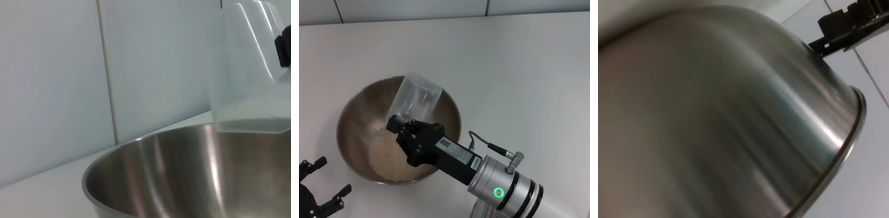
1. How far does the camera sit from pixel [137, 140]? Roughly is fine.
39 cm
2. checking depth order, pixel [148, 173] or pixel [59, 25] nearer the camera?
pixel [148, 173]
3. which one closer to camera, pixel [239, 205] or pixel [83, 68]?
pixel [239, 205]
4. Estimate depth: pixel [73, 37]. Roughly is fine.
68 cm
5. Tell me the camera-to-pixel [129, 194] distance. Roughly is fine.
36 cm
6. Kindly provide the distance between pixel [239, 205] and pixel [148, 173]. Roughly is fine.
9 cm
